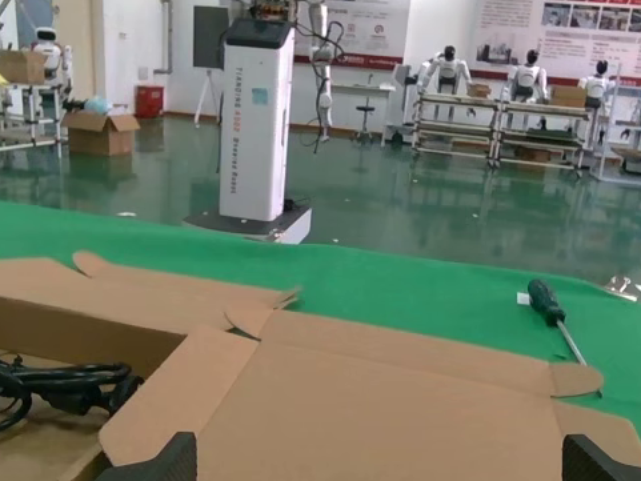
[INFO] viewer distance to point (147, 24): 6.70 meters
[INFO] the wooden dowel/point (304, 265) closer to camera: Not in frame
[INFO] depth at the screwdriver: 0.64 meters
